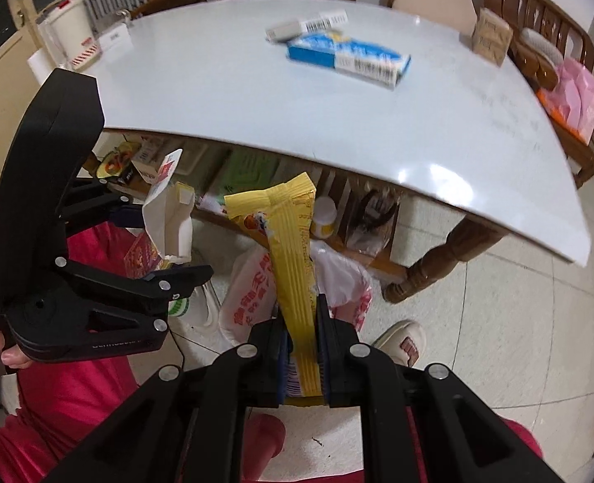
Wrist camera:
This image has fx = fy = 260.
Q1. what depth is the spot at (491, 253) at
[millimetres]
A1. 660 mm

Q2. How far is the spot at (346, 334) from me, looking through this camera, in millimetres?
A2. 87 mm

Q3. How far away does the spot at (229, 143) sit from the point where this was shot, in millimetres?
A3. 180 mm

Q4. How far is the spot at (350, 90) from where the picture was taken, in millimetres?
A4. 187 mm

Q5. What's the 3D distance the spot at (350, 90) to the spot at (229, 143), in millimetres?
A5. 111 mm

Q6. How far away from the viewer does the spot at (398, 249) sit, in millimetres?
A6. 681 mm

